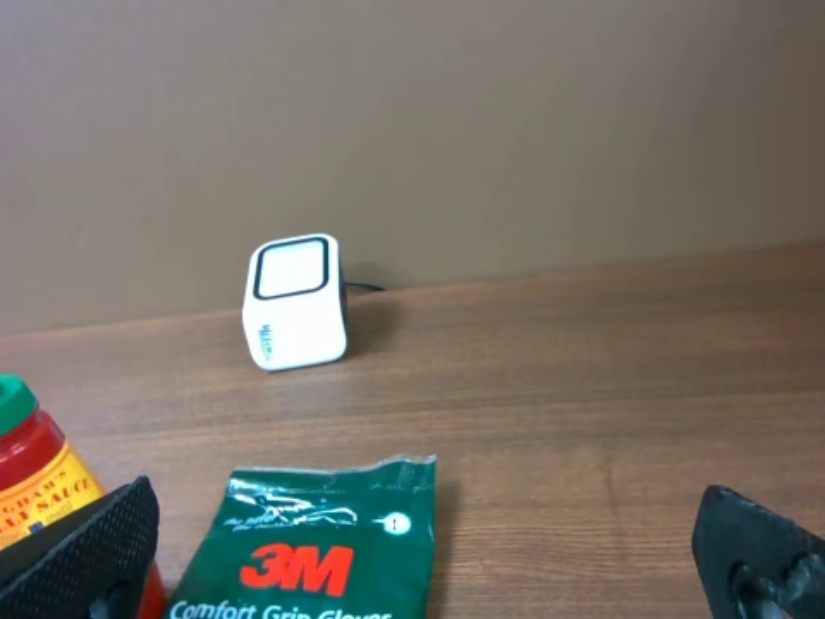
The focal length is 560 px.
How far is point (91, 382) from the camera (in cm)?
55.0
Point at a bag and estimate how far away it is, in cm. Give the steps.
Pixel: (318, 544)
Edges: (207, 537), (433, 537)
Span in the image = 433 − 207 = 226 px
Real span ≈ 13.3 cm
Distance = focal length × real span ÷ span in the image = 560 × 13.3 ÷ 226 = 33.0 cm
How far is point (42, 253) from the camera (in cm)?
64.6
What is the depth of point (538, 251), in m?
0.605
